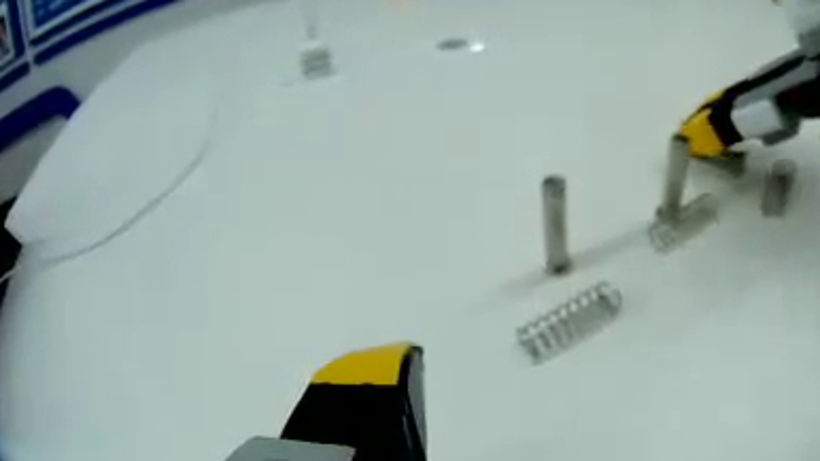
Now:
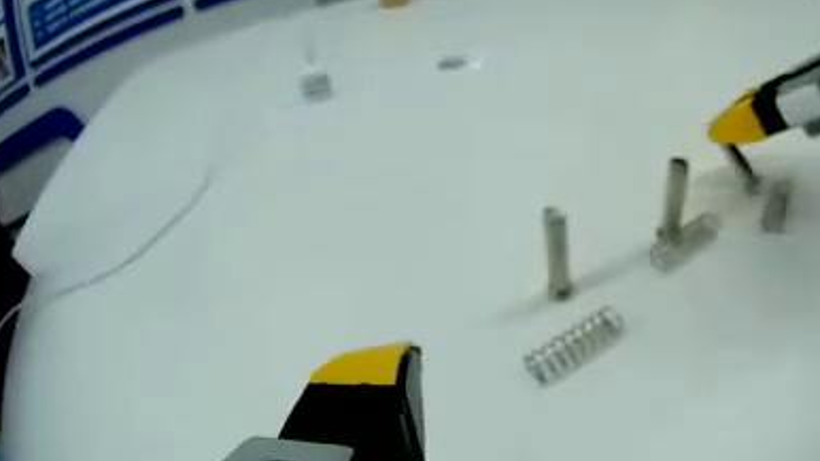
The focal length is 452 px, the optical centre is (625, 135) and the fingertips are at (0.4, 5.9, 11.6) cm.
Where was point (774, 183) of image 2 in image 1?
[774, 165]
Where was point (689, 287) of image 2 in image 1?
[688, 268]
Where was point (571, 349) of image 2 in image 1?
[566, 323]
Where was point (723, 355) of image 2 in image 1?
[721, 337]
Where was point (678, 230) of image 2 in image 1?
[678, 209]
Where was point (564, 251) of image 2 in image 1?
[562, 228]
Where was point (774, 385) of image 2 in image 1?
[772, 371]
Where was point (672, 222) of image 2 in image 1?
[672, 201]
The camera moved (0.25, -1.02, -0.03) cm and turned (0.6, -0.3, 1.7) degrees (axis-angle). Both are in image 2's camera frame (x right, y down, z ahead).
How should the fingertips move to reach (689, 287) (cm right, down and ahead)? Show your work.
Match in image 1: (688, 268)
Lens distortion: too large to triangulate
Estimated depth ≈ 24.8 cm
Right of the camera ≈ 3.7 cm
Down from the camera ≈ 8.8 cm
From the fingertips = (right, down, depth) - fingertips = (3.7, 8.8, 24.8) - (0.4, 5.9, 11.6) = (3.3, 2.9, 13.2) cm
Would closing now pinch that exact spot? no
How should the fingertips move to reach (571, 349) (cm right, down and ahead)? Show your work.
Match in image 1: (566, 323)
Lens distortion: too large to triangulate
Estimated depth ≈ 20.3 cm
Right of the camera ≈ -2.6 cm
Down from the camera ≈ 10.5 cm
From the fingertips = (right, down, depth) - fingertips = (-2.6, 10.5, 20.3) - (0.4, 5.9, 11.6) = (-3.0, 4.6, 8.7) cm
Would closing now pinch that exact spot? no
